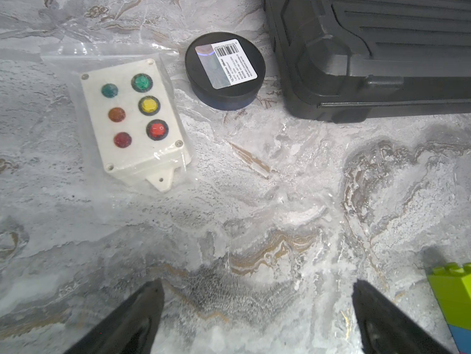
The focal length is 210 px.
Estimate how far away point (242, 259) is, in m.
0.177
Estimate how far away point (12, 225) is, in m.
0.158
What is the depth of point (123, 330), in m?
0.069
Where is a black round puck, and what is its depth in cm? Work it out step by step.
Location: (225, 67)
Opposite edges: (186, 71), (265, 71)
Apparent size = 265 - 186 = 79 px
True size: about 7.9 cm
Depth = focal length * true size / apparent size = 210 * 7.9 / 79 = 21.0 cm
